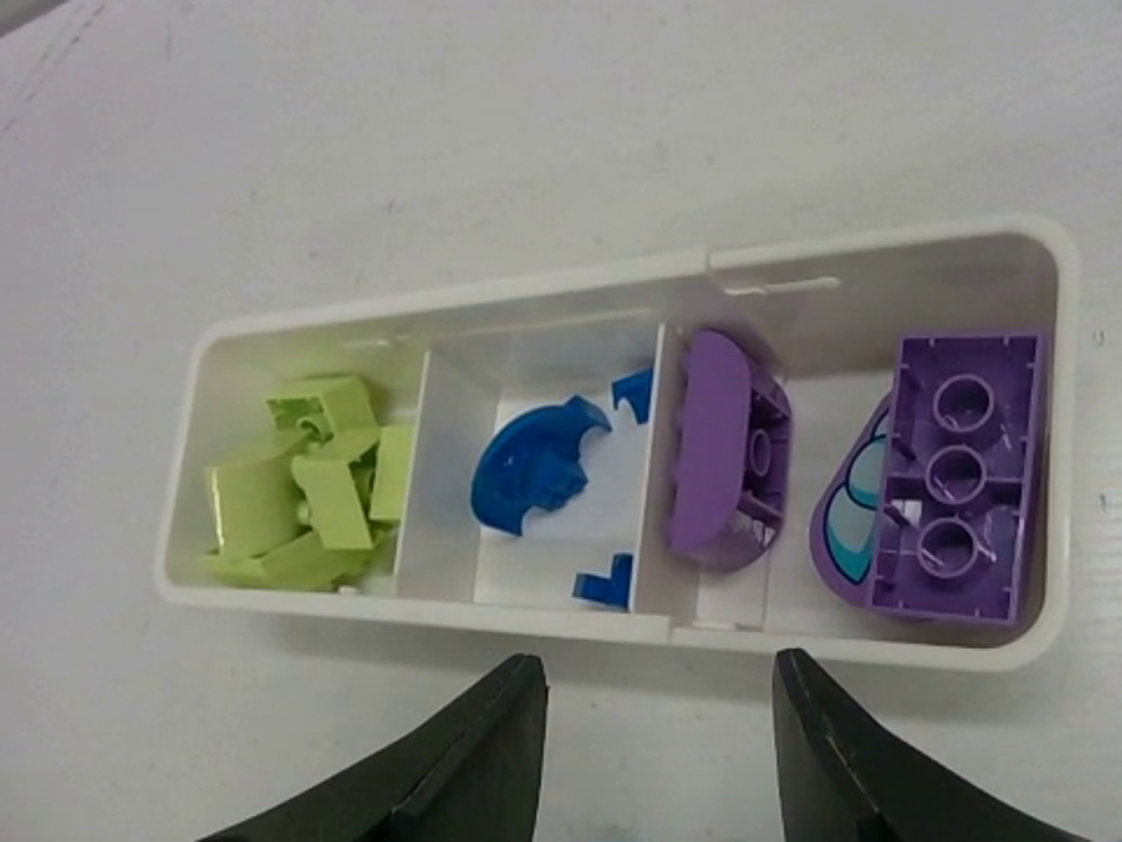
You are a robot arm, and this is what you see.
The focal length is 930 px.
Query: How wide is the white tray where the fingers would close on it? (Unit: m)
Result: 0.098 m
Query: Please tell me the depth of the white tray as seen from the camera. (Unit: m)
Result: 0.301 m
